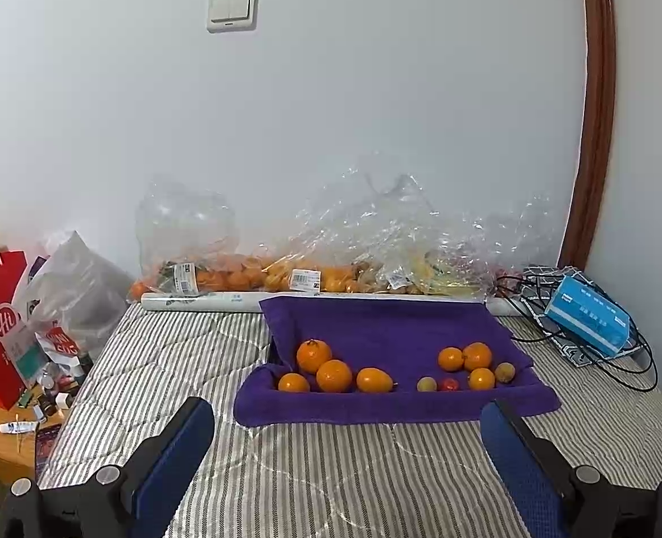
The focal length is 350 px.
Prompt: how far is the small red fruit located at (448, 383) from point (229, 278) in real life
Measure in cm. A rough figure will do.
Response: 40

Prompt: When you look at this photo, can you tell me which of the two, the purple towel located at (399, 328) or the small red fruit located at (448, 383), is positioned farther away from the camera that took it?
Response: purple towel

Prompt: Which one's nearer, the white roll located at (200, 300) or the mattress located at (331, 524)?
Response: mattress

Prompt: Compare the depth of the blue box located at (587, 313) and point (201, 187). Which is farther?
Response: point (201, 187)

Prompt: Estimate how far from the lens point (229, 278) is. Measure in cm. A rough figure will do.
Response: 59

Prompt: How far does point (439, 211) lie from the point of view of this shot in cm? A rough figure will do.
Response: 68

